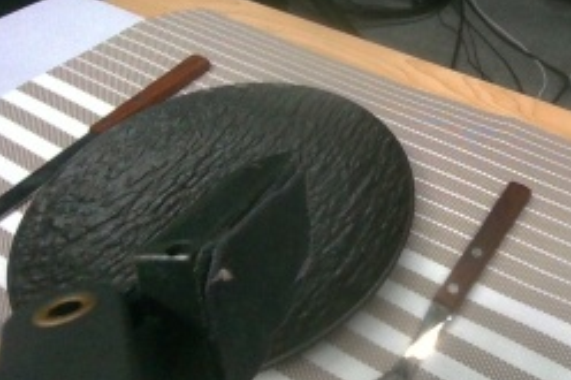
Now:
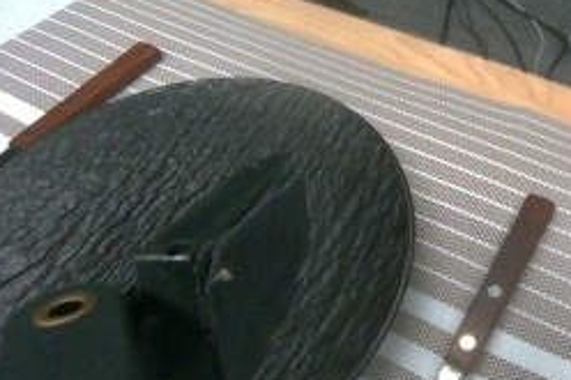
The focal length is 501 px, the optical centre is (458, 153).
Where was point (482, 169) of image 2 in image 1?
[472, 163]
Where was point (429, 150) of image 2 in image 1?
[429, 147]
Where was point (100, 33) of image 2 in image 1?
[159, 47]
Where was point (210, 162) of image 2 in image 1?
[250, 148]
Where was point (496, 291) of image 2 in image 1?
[478, 253]
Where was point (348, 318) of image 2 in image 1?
[358, 265]
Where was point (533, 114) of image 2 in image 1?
[518, 123]
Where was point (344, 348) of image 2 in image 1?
[354, 285]
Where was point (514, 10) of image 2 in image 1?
[519, 50]
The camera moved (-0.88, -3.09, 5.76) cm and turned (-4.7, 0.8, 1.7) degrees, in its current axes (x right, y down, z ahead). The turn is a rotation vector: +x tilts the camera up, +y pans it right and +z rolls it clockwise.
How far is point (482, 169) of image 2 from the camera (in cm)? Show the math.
Match in image 1: (472, 163)
Lens distortion: small
Corrected for the turn = (472, 163) rotated by (4.7, -0.8, -1.7) degrees = (465, 122)
Parallax in y = 122 − 169 = -47 px
Pixels from centre = 122 − 153 = -31 px
Depth = (focal length × move down − pixels from centre × move ahead) / parallax = (501 × (-3.09) − (-31) × 5.76) / (-47) = (-1548.09 − (-178.56)) / (-47) = -1369.53 / (-47) = 29.1 cm
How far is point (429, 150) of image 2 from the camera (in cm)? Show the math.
Match in image 1: (429, 147)
Lens distortion: small
Corrected for the turn = (429, 147) rotated by (4.7, -0.8, -1.7) degrees = (421, 107)
Parallax in y = 107 − 150 = -43 px
Pixels from centre = 107 − 153 = -46 px
Depth = (focal length × move down − pixels from centre × move ahead) / parallax = (501 × (-3.09) − (-46) × 5.76) / (-43) = (-1548.09 − (-264.96)) / (-43) = -1283.13 / (-43) = 29.8 cm
